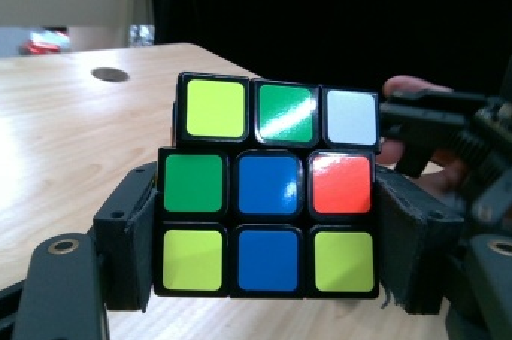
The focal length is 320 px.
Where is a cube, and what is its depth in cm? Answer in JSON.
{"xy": [269, 194], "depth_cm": 8.8}
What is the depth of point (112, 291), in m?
0.08
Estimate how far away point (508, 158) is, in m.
0.17
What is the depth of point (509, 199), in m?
0.15
